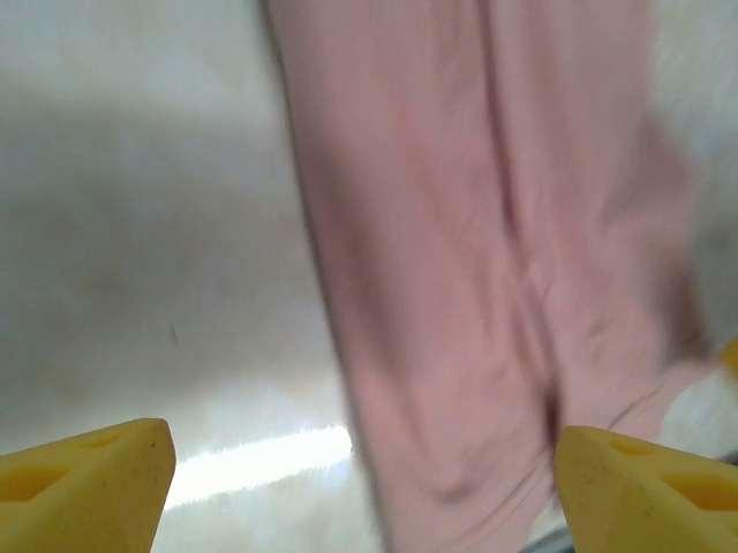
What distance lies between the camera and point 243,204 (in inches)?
6.15

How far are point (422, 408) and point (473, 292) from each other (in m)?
0.057

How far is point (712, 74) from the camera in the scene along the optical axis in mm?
309

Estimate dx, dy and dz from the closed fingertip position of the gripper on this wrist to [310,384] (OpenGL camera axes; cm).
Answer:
(-2.0, -0.5, -7.6)

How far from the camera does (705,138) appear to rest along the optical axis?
30.5cm

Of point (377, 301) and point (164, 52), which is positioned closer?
point (164, 52)

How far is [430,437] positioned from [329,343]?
6.6cm

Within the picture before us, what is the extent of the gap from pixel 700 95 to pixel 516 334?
230 millimetres

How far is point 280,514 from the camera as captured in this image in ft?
0.542

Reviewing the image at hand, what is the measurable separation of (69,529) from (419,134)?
0.568ft

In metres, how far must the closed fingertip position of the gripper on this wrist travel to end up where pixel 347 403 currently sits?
0.085

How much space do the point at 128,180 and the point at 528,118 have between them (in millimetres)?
182

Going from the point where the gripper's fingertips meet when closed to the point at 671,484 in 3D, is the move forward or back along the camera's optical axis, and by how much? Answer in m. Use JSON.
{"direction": "back", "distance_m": 0.025}

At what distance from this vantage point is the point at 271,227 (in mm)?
161

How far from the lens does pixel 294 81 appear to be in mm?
164

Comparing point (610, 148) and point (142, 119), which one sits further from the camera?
point (610, 148)

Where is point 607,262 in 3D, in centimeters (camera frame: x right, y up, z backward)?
(14.0, 1.0, -25.6)

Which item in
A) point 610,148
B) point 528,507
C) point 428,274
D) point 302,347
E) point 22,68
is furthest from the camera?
point 610,148

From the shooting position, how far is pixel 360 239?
0.585 ft

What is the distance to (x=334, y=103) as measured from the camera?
0.172m

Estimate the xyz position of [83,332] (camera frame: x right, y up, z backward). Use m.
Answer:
(-0.083, -0.016, -0.134)

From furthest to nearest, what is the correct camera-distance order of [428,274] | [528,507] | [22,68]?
[528,507], [428,274], [22,68]

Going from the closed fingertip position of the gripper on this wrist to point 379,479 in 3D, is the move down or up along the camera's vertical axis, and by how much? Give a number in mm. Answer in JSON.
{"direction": "down", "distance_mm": 47}

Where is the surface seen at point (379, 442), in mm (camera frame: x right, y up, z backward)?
(8, -66, -185)

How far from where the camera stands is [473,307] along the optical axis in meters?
0.208

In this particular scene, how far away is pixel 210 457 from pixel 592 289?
0.691ft

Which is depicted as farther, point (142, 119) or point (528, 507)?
point (528, 507)
